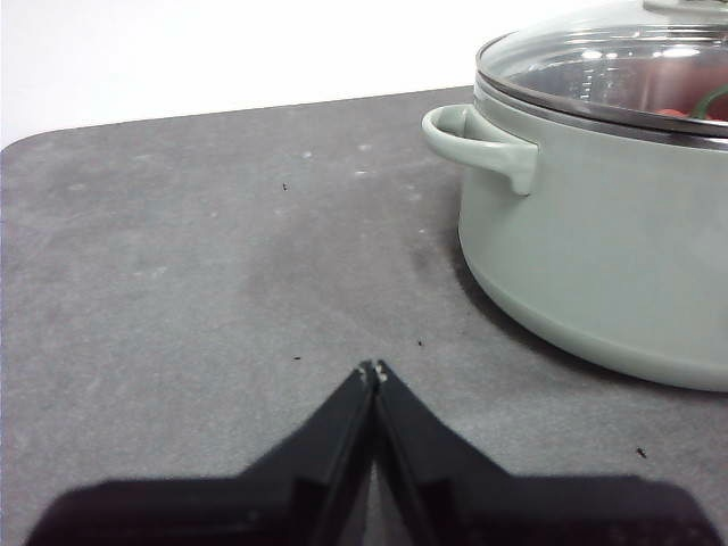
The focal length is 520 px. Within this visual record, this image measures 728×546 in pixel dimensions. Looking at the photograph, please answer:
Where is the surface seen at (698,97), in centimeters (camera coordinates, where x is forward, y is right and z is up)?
(35.2, 22.2, 12.0)

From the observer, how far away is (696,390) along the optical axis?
267 mm

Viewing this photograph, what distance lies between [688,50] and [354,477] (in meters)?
0.391

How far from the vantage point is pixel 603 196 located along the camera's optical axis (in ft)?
0.739

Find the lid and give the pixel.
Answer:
[636, 61]

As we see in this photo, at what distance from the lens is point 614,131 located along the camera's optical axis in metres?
0.212

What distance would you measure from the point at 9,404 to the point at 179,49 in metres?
0.529

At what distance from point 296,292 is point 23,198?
13.41 inches

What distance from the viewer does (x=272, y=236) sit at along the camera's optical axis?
0.427m

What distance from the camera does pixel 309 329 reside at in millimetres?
326

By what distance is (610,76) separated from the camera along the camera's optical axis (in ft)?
1.186

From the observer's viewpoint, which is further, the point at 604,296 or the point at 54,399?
the point at 54,399

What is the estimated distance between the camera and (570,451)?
243 millimetres

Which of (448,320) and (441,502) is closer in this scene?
(441,502)

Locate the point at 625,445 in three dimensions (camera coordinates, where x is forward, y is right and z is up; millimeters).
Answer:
(243, 118, -81)

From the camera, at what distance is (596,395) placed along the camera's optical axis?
26.9cm

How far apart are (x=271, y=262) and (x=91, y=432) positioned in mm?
170

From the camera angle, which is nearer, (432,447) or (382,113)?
(432,447)
